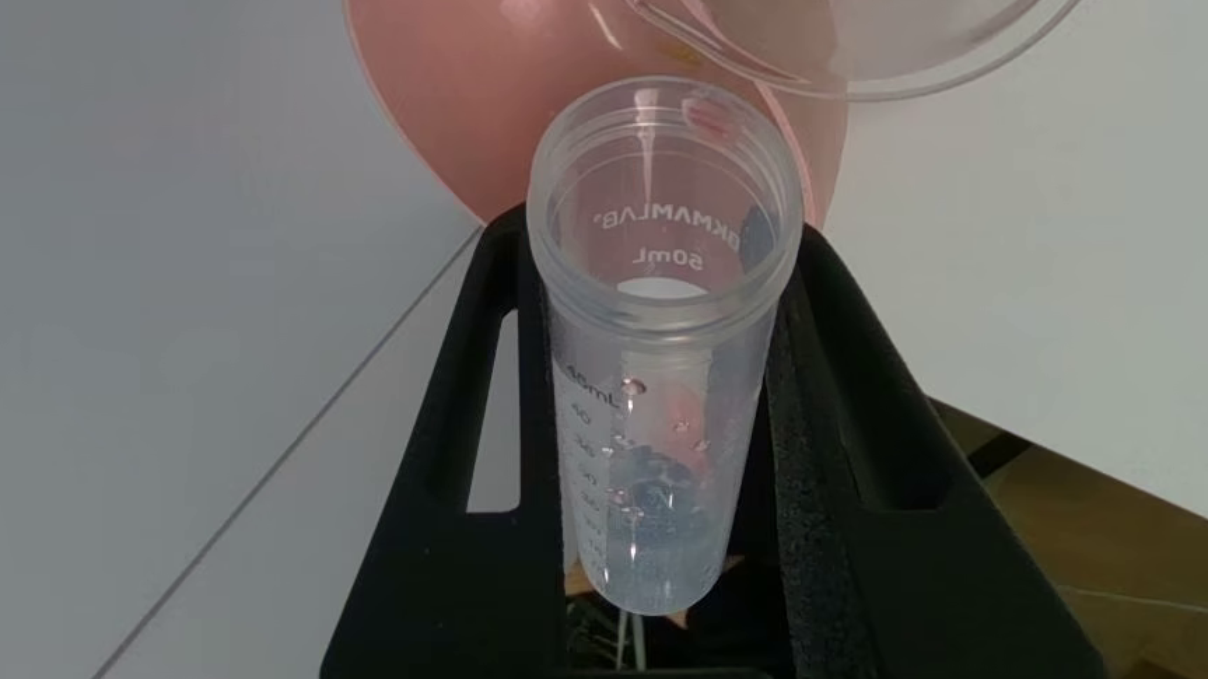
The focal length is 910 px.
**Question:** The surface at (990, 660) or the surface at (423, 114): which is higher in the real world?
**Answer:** The surface at (990, 660).

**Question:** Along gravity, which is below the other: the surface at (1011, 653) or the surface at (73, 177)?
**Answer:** The surface at (73, 177).

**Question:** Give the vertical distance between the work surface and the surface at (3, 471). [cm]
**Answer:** 23.4 cm.

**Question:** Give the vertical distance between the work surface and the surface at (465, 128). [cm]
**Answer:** 6.6 cm.

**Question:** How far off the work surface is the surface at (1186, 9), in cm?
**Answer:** 0.0 cm.

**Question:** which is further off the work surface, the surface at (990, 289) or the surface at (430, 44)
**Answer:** The surface at (430, 44).

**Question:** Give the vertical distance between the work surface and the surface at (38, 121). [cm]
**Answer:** 15.3 cm.

